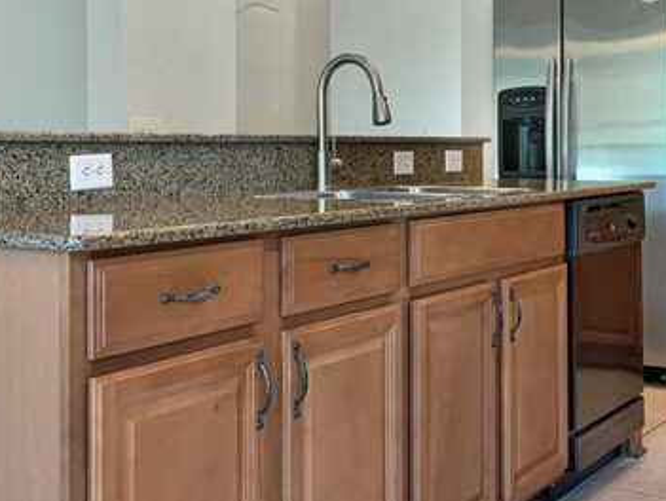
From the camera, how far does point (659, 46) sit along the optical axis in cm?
430

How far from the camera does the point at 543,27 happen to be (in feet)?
15.1

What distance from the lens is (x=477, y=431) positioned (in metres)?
2.44

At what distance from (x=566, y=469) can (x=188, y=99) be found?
235cm

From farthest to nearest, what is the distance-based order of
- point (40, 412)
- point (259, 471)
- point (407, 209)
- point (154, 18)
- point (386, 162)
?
point (154, 18), point (386, 162), point (407, 209), point (259, 471), point (40, 412)

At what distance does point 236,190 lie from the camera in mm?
2567

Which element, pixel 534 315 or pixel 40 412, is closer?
pixel 40 412

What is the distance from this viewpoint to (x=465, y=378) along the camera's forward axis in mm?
2379

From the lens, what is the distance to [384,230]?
2077 mm

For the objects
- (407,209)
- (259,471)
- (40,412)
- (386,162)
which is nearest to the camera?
(40,412)

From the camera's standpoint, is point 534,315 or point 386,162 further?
point 386,162

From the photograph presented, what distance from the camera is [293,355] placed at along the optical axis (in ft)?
5.99

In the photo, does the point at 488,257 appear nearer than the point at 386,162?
Yes

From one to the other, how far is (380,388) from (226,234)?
0.60m

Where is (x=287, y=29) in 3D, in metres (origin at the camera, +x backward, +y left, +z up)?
(-6.35, 0.28, 1.34)

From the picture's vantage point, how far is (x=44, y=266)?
1.42 metres

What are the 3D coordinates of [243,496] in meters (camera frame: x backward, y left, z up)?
(-1.71, 0.14, -0.40)

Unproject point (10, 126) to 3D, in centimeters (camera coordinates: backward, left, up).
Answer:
(-574, 176, 68)

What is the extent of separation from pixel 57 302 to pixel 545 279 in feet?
5.32

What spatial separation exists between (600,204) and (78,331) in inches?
78.9

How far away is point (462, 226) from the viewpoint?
92.2 inches

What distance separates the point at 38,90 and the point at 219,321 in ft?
13.9

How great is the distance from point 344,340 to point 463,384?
1.66 feet
